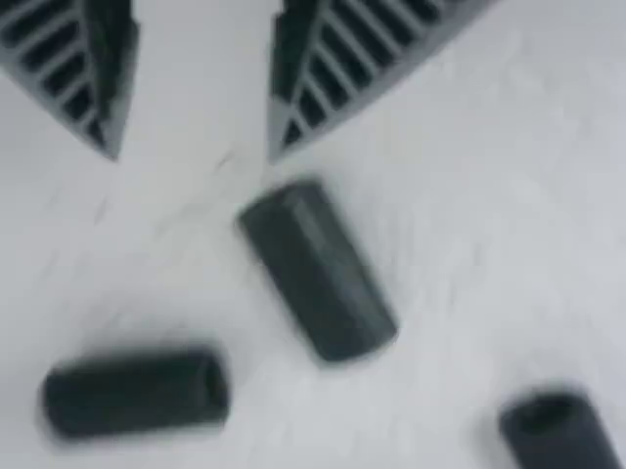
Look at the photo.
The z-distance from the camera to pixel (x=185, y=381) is 15.4 centimetres.
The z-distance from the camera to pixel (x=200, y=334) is 17.7 centimetres.
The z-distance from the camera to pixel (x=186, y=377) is 15.5 centimetres.
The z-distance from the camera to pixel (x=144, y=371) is 15.7 centimetres.
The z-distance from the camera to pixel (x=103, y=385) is 15.5 centimetres.
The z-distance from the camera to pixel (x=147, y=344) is 17.4 centimetres.
